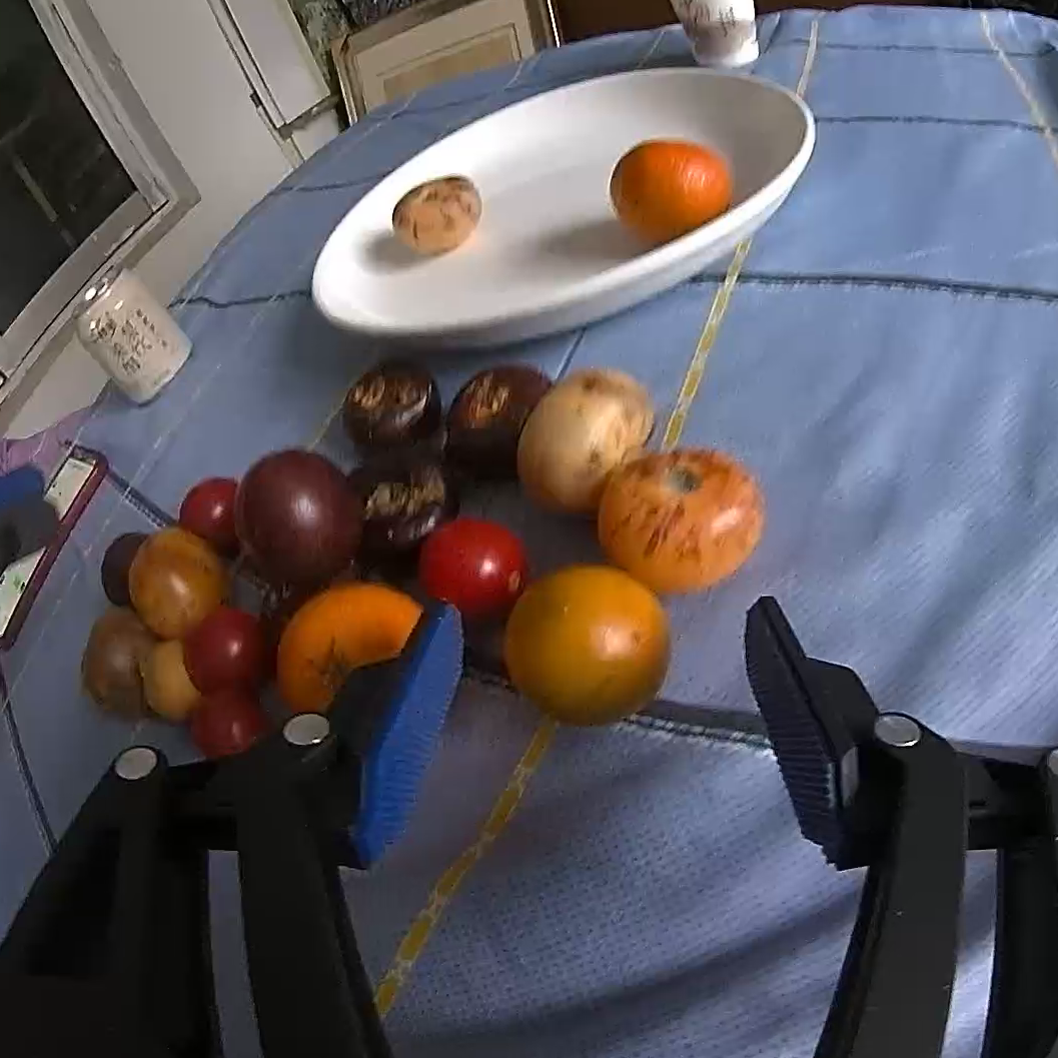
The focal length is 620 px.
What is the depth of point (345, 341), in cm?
29.8
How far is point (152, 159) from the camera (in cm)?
104.1
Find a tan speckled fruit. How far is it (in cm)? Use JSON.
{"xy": [437, 215], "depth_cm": 28.0}
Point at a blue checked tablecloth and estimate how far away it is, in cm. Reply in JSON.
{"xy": [1003, 423], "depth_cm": 15.7}
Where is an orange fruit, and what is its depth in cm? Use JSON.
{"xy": [588, 644], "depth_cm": 12.6}
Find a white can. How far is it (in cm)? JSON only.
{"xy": [134, 343], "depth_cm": 32.3}
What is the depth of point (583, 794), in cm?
13.1
